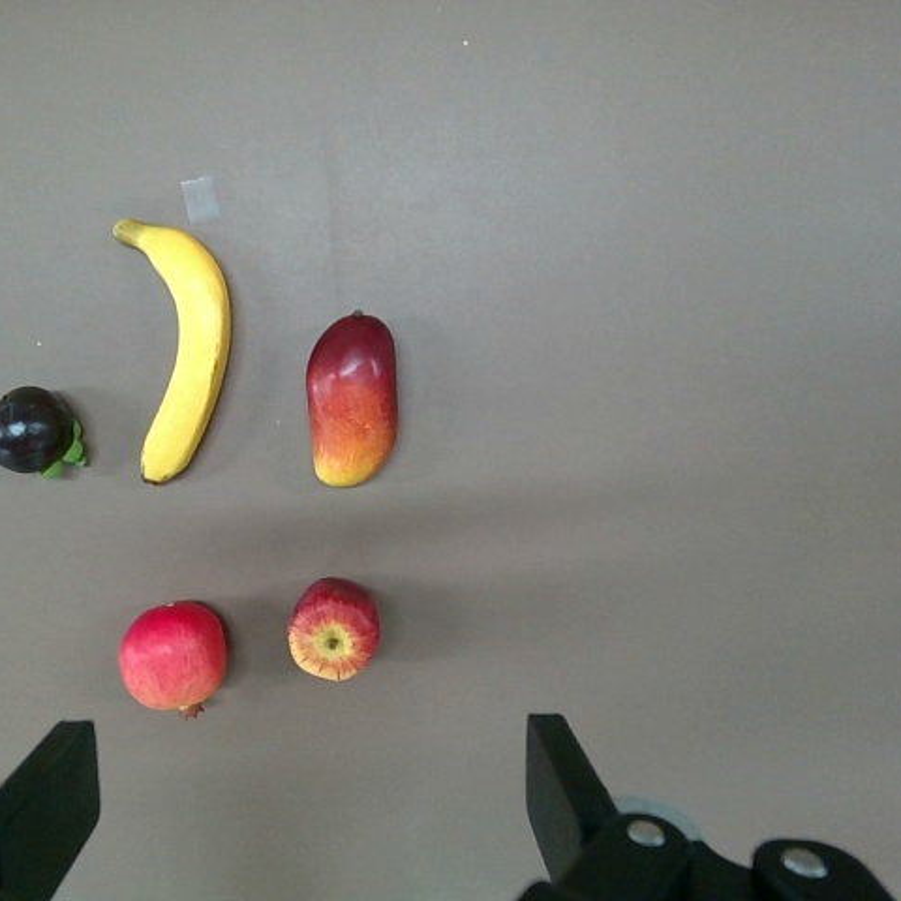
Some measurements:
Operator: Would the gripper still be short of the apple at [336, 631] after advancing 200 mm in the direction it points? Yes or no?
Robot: yes
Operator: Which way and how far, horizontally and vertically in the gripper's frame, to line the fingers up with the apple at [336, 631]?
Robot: left by 8 mm; down by 91 mm
